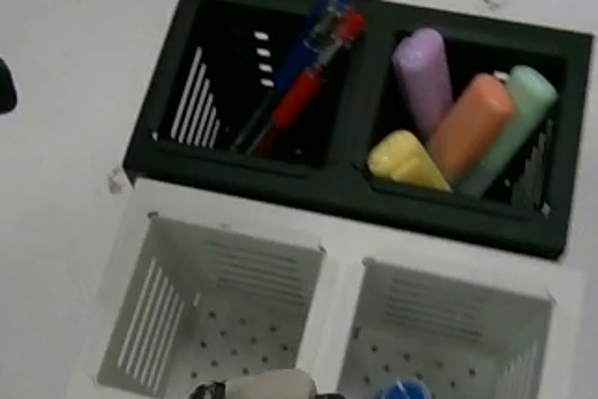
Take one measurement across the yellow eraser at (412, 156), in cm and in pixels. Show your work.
Physical size ≈ 1.9 cm
Opposite edges: (406, 184), (417, 138)
Size in the image = √((417 - 406)² + (184 - 138)²) = 47 px
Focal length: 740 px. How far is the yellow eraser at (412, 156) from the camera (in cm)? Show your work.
Depth = focal length · physical size / size in the image = 740 · 1.9 / 47 = 29.9 cm
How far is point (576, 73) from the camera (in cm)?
31.1
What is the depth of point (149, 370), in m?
0.348
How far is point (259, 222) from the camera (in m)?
0.299
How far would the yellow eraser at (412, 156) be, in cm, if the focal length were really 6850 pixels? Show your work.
Depth = focal length · physical size / size in the image = 6850 · 1.9 / 47 = 276.9 cm
